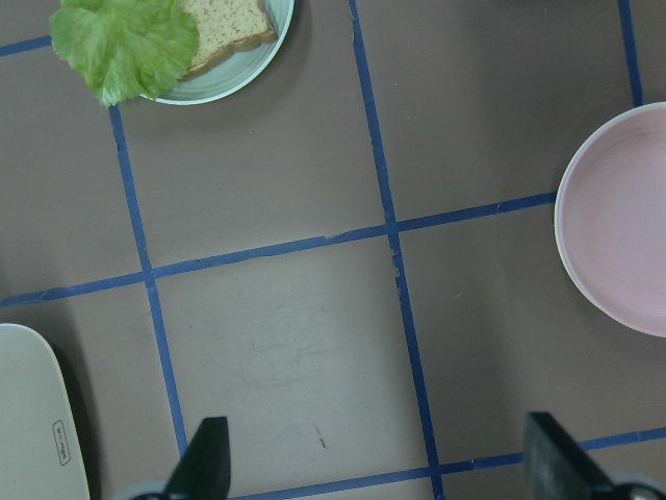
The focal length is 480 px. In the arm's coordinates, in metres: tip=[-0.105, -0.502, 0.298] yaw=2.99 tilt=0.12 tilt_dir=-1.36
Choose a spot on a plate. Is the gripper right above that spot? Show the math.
Plate: at (611, 193)
Spot straight below the gripper: (365, 310)
Error right in the picture: about 0.226 m
Error up in the picture: about 0.105 m
Picture right, in the arm's axes = (cos(yaw), sin(yaw)) = (cos(2.99), sin(2.99)) = (-0.989, 0.151)
Picture up, in the arm's axes = (-sin(yaw), cos(yaw)) = (-0.151, -0.989)
Move = error right * picture right + error up * picture up = 0.226 * (-0.989, 0.151) + 0.105 * (-0.151, -0.989) = (-0.239, -0.070) m
New position = tip + move = (-0.105, -0.502) + (-0.239, -0.070) = (-0.344, -0.572) m
Distance to move = sqrt((-0.239)^2 + (-0.070)^2) = 0.249 m
Lined up (within 0.02 m)? 0.249 >= 0.02, so no
